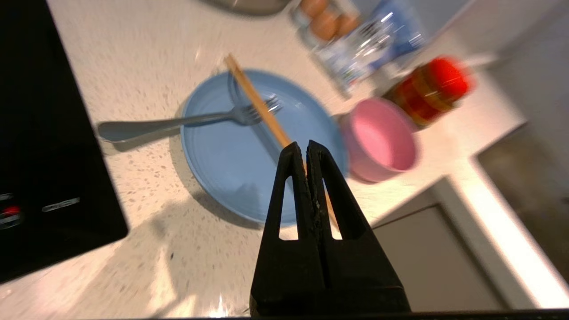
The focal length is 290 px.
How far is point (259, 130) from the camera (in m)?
0.362
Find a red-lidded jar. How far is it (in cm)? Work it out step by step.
Location: (430, 89)
Opposite edges: (413, 70), (446, 112)
Span in pixels = √((446 − 413)² + (112 − 70)²) = 53 px
Real span ≈ 8.1 cm
Depth = focal length × real span / span in pixels = 290 × 8.1 / 53 = 44.3 cm
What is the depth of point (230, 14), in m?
0.451
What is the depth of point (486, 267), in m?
0.506
